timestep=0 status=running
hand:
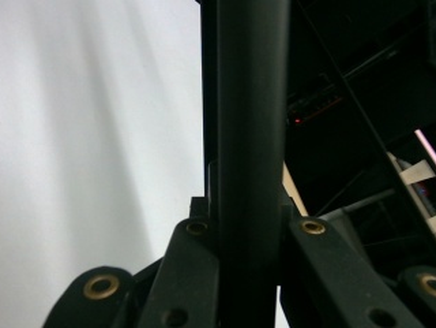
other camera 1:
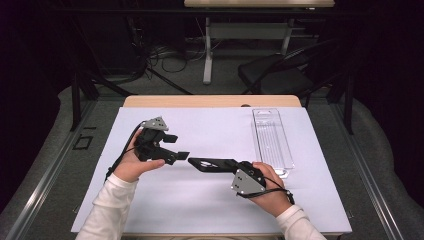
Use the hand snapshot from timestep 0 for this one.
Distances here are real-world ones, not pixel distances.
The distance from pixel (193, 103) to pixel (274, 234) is 31 cm.
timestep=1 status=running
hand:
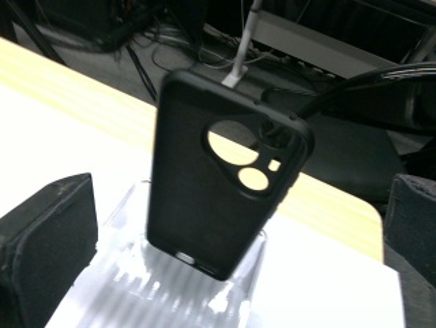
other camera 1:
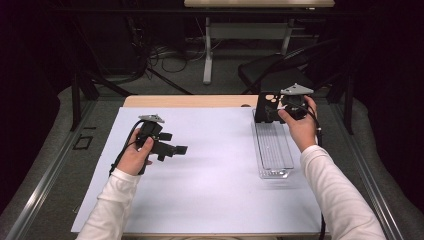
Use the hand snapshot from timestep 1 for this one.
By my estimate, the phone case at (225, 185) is 17 cm from the camera.
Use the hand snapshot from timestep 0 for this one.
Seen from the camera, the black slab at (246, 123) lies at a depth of 6 cm.
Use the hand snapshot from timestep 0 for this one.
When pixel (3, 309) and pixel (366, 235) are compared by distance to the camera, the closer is pixel (3, 309).
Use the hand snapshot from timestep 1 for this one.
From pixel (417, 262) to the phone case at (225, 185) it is 10 cm.
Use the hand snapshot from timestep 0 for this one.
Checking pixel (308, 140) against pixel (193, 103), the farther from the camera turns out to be pixel (308, 140).
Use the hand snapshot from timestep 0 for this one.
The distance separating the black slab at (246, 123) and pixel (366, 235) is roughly 186 cm.
